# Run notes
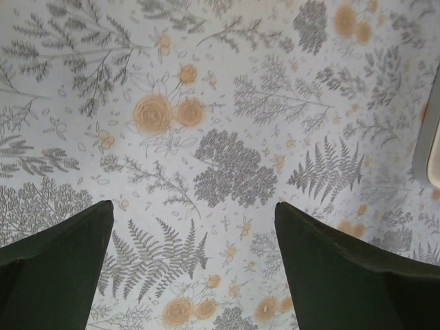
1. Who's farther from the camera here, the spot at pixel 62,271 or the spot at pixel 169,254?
The spot at pixel 169,254
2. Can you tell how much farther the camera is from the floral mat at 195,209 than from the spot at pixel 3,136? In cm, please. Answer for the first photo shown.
10.9 cm
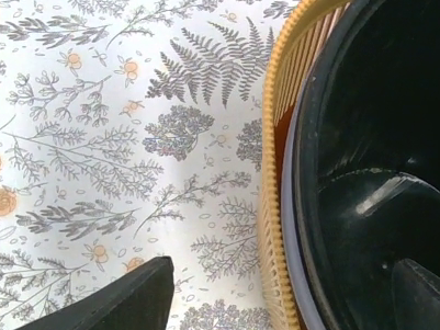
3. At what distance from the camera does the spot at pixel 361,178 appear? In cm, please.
40.9 cm
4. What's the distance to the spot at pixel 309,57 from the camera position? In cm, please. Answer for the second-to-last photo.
37.9 cm
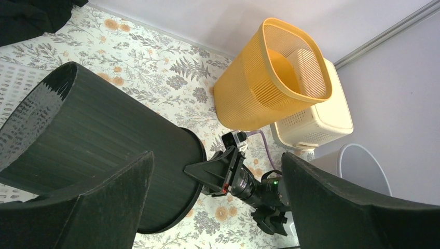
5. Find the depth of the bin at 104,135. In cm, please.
29.3 cm
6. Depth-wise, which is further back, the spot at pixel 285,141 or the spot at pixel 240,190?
The spot at pixel 285,141
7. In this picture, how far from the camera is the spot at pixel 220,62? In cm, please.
87.8 cm
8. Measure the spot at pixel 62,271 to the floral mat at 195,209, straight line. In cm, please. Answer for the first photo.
24.9 cm
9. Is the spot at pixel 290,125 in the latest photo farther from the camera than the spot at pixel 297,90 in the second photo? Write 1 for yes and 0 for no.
1
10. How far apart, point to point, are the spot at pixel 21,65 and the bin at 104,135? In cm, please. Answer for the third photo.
40.0 cm
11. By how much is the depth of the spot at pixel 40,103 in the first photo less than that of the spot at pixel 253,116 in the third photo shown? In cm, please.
43.8 cm
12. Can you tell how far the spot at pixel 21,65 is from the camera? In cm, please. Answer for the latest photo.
50.5 cm
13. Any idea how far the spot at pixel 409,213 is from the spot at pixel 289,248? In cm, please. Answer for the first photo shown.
56.9 cm
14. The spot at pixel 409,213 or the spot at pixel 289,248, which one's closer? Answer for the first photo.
The spot at pixel 289,248
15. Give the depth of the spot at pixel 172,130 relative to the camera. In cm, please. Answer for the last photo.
41.5 cm
